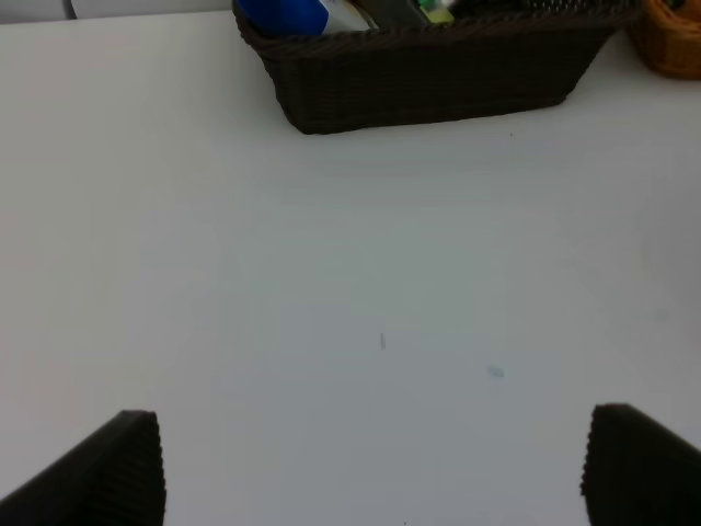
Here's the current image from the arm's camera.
Question: Say the depth of the dark basket at pixel (438, 77). Use inches. Digits only.
Answer: 19.9

Question: how far is the dark basket at pixel (438, 77) off the gripper line vertically in the hand cam
Use inches. Digits only. Use signs: + is up.
Answer: +0.4

Question: Would the gripper have to move left or right to meet the dark basket at pixel (438, 77)?
Answer: right

